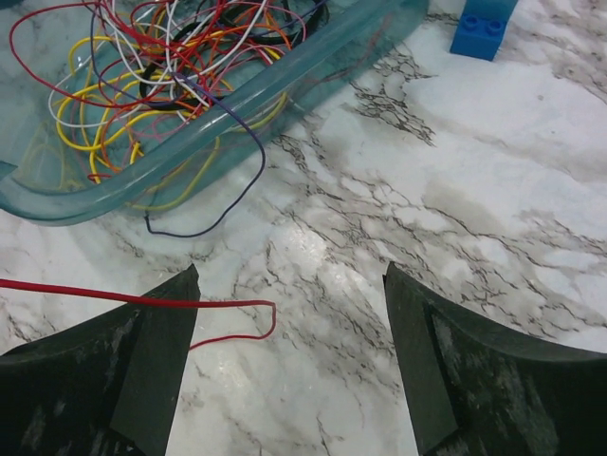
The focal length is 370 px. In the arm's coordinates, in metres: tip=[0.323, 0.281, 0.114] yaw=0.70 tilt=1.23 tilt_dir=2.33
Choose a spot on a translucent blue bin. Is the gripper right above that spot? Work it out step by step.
Translucent blue bin: pixel (36, 192)
Spot straight below the gripper: (320, 313)
Gap right in the picture ≈ -0.145 m
Gap up in the picture ≈ 0.057 m
Picture right, in the arm's axes = (cos(yaw), sin(yaw)) = (cos(0.70), sin(0.70)) = (0.765, 0.644)
Picture up, in the arm's axes = (-sin(yaw), cos(yaw)) = (-0.644, 0.765)
Move = gap right · picture right + gap up · picture up = -0.145 · (0.765, 0.644) + 0.057 · (-0.644, 0.765) = (-0.148, -0.050) m
New position = tip + move = (0.323, 0.281) + (-0.148, -0.050) = (0.175, 0.231) m
Distance to move = √((-0.148)² + (-0.050)²) = 0.156 m
Lined up (within 0.02 m)? 0.156 ≥ 0.02, so no
